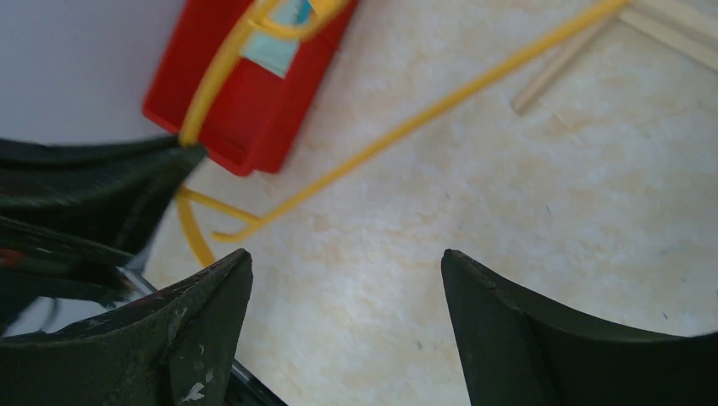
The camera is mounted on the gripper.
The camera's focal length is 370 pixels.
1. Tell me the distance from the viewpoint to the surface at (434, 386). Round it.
About 40 cm.
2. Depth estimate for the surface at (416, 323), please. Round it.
About 42 cm.
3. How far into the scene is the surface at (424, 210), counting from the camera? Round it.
About 44 cm.
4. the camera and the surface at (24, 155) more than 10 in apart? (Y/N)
N.
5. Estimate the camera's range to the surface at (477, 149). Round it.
About 42 cm.
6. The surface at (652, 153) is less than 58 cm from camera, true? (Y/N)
Y.
